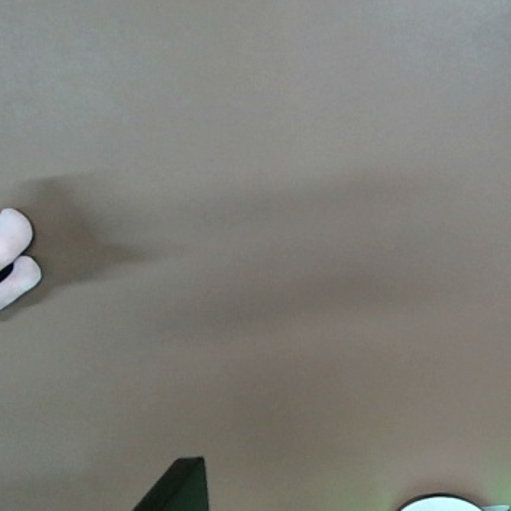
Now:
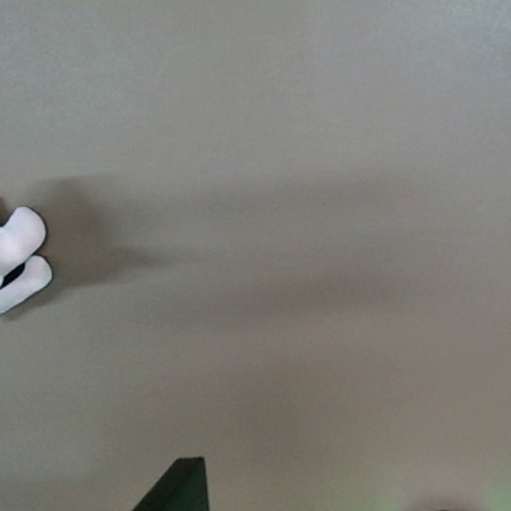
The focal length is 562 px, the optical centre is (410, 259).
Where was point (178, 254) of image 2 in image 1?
[164, 248]
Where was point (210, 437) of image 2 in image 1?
[210, 434]
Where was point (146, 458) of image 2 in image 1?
[144, 451]
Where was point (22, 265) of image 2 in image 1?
[10, 266]
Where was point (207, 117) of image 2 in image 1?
[185, 112]
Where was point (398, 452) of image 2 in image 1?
[391, 437]
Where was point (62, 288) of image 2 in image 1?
[52, 287]
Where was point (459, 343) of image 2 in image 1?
[445, 326]
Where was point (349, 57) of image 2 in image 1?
[321, 45]
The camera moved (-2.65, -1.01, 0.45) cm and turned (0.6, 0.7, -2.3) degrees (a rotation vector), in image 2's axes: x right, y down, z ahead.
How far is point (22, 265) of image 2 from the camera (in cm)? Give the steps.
In image 1: (10, 266)
Lens distortion: too large to triangulate
Depth by eye ≈ 59.0 cm
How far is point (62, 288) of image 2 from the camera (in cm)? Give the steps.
In image 1: (52, 287)
Lens distortion: small
Without the rotation = (52, 287) rotated by (-0.6, -0.7, 2.3) degrees = (41, 278)
Parallax in x = 41 − 62 = -21 px
Pixels from centre = 41 − 410 = -369 px
Depth = (focal length × move right − pixels from centre × move ahead) / parallax = (562 × (-2.65) − (-369) × 0.45) / (-21) = (-1489.3 − (-166.05)) / (-21) = -1323.25 / (-21) = 63.0 cm
